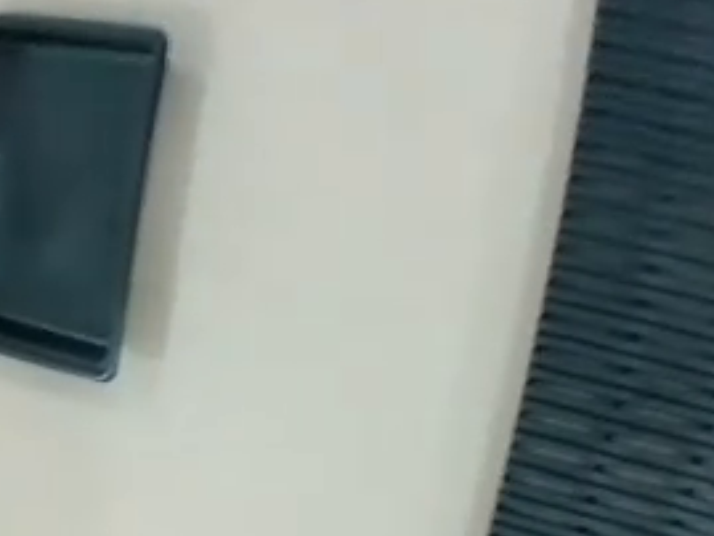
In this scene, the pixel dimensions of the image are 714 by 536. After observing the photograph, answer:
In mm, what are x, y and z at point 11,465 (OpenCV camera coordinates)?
(-213, 120, 549)

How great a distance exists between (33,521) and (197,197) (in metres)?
0.23

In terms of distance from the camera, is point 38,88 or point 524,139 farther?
point 38,88

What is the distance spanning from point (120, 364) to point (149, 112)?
0.478ft

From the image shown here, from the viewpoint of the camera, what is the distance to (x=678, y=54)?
406 millimetres

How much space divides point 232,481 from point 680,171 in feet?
0.94

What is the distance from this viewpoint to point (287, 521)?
50.0 centimetres

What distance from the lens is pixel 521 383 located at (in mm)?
459

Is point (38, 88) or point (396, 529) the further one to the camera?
point (38, 88)

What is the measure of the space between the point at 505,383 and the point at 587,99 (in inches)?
5.64

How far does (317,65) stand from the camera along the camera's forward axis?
47.6 cm

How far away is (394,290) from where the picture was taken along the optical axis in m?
0.47

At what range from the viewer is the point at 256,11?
0.48m

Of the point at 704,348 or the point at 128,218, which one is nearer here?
the point at 704,348

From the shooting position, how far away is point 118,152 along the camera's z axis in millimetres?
510

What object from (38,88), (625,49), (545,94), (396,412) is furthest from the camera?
(38,88)

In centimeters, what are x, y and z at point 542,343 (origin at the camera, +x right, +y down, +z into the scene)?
(8.6, 3.4, 43.4)

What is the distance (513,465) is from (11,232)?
315 millimetres

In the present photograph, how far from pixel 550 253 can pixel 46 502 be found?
333 mm

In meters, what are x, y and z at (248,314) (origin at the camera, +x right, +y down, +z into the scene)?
(-0.057, 0.024, 0.497)

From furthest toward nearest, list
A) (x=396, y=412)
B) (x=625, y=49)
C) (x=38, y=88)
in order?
(x=38, y=88) → (x=396, y=412) → (x=625, y=49)

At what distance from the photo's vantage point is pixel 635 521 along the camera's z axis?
0.43m

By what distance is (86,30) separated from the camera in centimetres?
47.8
